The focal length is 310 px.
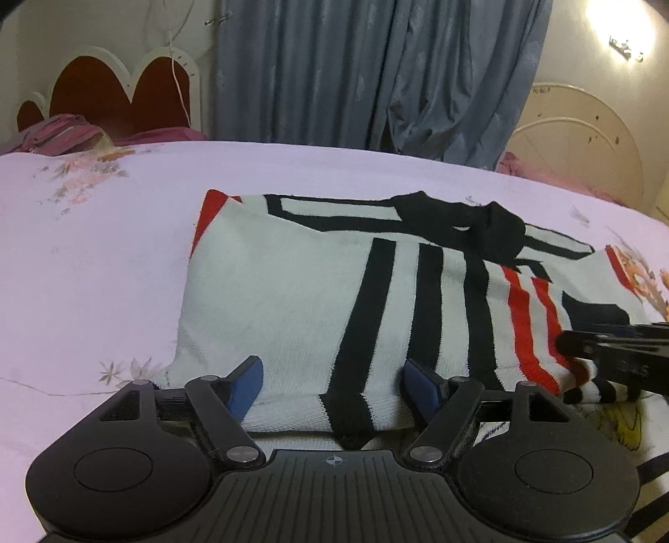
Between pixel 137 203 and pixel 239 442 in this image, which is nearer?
pixel 239 442

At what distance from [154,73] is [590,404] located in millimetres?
1720

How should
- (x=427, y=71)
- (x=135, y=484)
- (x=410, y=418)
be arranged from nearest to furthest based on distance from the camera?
1. (x=135, y=484)
2. (x=410, y=418)
3. (x=427, y=71)

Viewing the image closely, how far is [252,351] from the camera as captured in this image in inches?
5.80

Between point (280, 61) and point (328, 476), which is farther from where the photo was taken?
point (280, 61)

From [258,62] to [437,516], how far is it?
1456mm

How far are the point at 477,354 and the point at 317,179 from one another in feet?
0.794

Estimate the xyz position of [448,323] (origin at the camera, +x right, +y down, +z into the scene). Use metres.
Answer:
(0.064, 0.019, 0.167)

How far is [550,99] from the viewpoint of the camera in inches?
43.38

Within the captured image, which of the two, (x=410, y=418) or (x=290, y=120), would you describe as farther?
(x=290, y=120)

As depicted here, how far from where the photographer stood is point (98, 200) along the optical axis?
249 millimetres

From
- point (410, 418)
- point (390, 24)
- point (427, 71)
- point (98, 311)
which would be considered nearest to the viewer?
point (410, 418)

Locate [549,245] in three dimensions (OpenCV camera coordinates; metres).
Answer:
(0.230, -0.046, 0.274)

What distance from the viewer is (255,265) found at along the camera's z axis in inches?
7.39

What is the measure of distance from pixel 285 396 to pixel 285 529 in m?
0.092

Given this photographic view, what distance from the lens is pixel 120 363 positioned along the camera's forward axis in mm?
144

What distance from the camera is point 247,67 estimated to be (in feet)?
3.458

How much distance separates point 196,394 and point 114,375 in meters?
0.097

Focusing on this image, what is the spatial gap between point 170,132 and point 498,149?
151.4 centimetres

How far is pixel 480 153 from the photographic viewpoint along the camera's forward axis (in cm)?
121.4

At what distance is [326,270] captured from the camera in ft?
0.631

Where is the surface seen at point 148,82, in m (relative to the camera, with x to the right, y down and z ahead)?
(-0.883, -0.978, 1.035)

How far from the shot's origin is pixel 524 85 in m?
0.979
